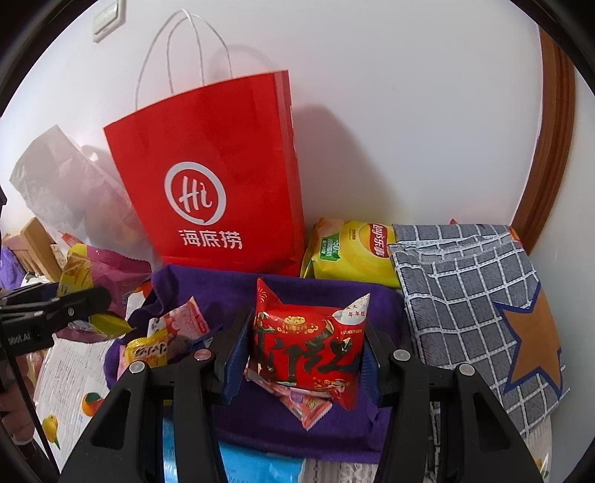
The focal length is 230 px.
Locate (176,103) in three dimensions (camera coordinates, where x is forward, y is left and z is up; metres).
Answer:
(0.156, 0.118, 0.140)

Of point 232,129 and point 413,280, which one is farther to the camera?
point 413,280

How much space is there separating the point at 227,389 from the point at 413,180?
0.368 meters

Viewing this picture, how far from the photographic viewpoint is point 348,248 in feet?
1.015

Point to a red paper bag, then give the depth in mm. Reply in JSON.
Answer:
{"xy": [223, 178], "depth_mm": 213}

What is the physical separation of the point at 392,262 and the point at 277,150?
18.7 cm

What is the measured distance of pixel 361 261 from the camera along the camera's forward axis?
30.1 cm

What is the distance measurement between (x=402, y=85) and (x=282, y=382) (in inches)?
13.84

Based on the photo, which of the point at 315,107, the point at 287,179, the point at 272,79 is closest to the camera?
the point at 272,79

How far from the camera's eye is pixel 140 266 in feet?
0.481

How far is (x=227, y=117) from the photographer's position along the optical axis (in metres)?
0.167

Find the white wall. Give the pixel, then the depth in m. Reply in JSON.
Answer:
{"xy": [409, 111], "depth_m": 0.254}

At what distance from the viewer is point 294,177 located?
0.257 m

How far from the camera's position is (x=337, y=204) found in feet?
1.196

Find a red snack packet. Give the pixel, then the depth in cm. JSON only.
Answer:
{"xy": [309, 346], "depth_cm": 8.3}

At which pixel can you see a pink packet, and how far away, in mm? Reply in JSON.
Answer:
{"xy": [309, 405], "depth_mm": 190}

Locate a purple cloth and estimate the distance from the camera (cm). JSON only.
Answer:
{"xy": [231, 286], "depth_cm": 30.6}

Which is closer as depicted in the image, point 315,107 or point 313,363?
point 313,363

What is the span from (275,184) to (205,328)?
186 millimetres

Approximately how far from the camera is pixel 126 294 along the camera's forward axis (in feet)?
0.449

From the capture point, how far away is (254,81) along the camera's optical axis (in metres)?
0.141

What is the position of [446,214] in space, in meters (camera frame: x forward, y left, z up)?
(0.356, -0.264, 0.071)

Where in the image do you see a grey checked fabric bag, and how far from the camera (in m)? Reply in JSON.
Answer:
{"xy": [465, 282], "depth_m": 0.260}
